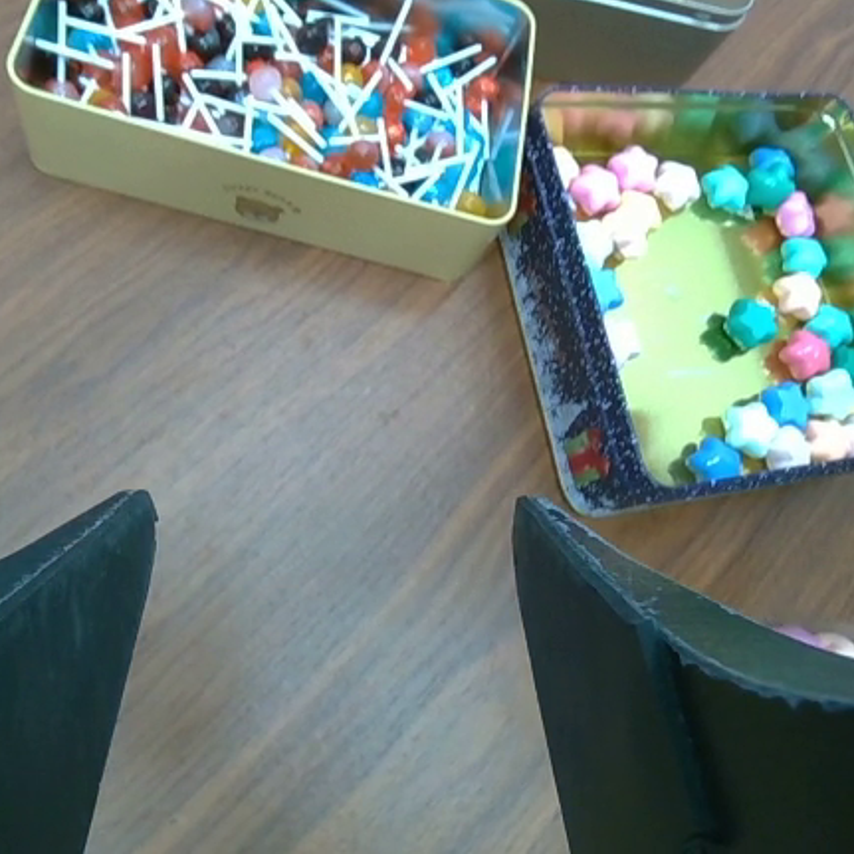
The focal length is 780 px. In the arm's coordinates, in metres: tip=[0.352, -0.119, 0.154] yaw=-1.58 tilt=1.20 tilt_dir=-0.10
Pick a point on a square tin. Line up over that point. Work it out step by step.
Square tin: at (603, 32)
Where the gripper would land: (264, 583)
Offset right in the image ≈ 0.143 m
Offset up in the image ≈ 0.250 m
Image right, in the arm's axes = (cos(yaw), sin(yaw)) = (cos(-1.58), sin(-1.58)) = (-0.009, -1.000)
Image up, in the arm's axes = (-sin(yaw), cos(yaw)) = (1.000, -0.009)
Move = offset right × image right + offset up × image up = 0.143 × (-0.009, -1.000) + 0.250 × (1.000, -0.009) = (0.249, -0.145) m
Goal = tip + move = (0.352, -0.119) + (0.249, -0.145) = (0.601, -0.264) m
Distance to move = √(0.249² + (-0.145)²) = 0.288 m
Lined up already (within 0.02 m)? 0.288 ≥ 0.02, so no
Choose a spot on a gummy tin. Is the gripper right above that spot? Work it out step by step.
Gummy tin: at (625, 427)
Where the gripper would land: (264, 583)
Offset right in the image ≈ 0.121 m
Offset up in the image ≈ 0.052 m
Image right, in the arm's axes = (cos(yaw), sin(yaw)) = (cos(-1.58), sin(-1.58)) = (-0.009, -1.000)
Image up, in the arm's axes = (-sin(yaw), cos(yaw)) = (1.000, -0.009)
Move = offset right × image right + offset up × image up = 0.121 × (-0.009, -1.000) + 0.052 × (1.000, -0.009) = (0.051, -0.121) m
Goal = tip + move = (0.352, -0.119) + (0.051, -0.121) = (0.403, -0.240) m
Distance to move = √(0.051² + (-0.121)²) = 0.131 m
Lined up (within 0.02 m)? 0.131 ≥ 0.02, so no
